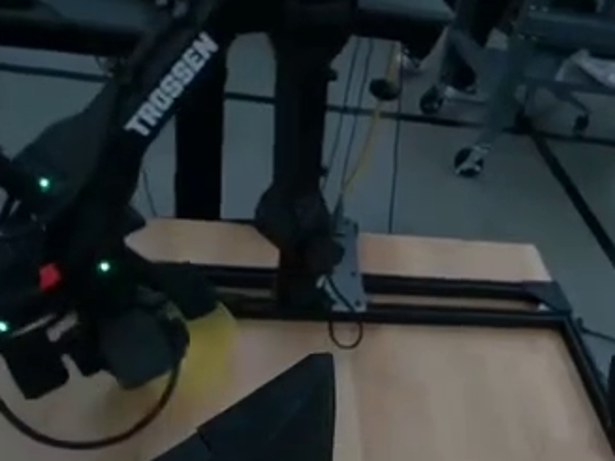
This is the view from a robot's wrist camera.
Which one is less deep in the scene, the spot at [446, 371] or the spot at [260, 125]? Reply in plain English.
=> The spot at [446, 371] is in front.
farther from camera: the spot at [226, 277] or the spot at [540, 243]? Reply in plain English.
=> Farther: the spot at [540, 243]
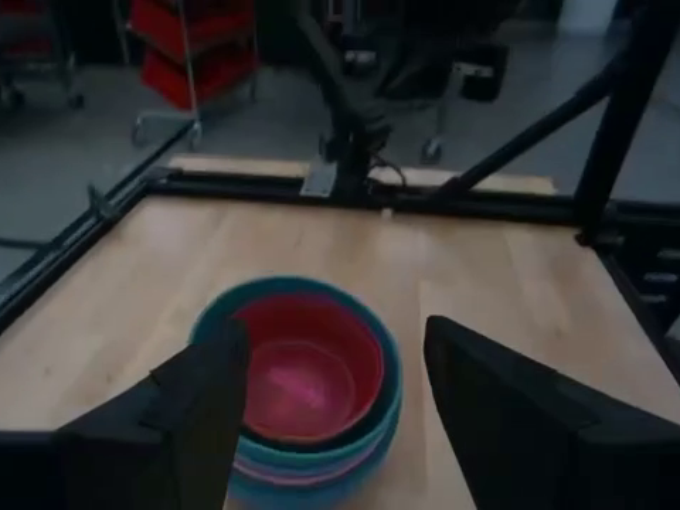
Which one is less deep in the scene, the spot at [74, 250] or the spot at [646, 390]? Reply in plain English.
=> The spot at [646, 390] is in front.
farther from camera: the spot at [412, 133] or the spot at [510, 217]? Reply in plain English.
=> Farther: the spot at [412, 133]
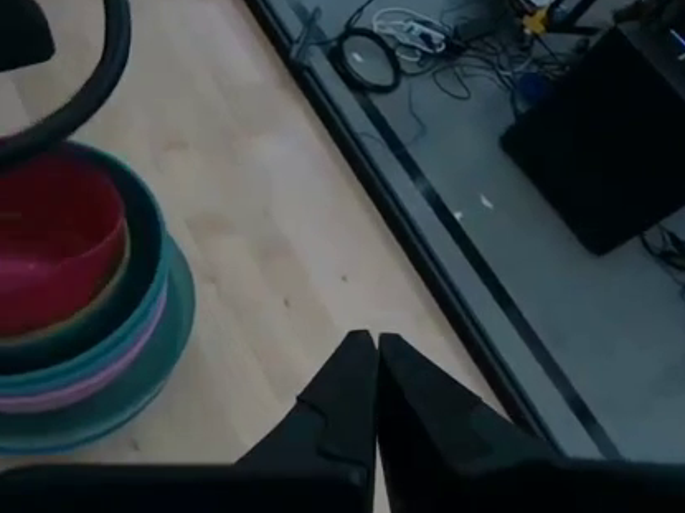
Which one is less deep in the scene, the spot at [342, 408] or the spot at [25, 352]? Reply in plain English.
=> The spot at [342, 408] is in front.
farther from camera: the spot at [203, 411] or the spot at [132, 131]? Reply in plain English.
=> Farther: the spot at [132, 131]
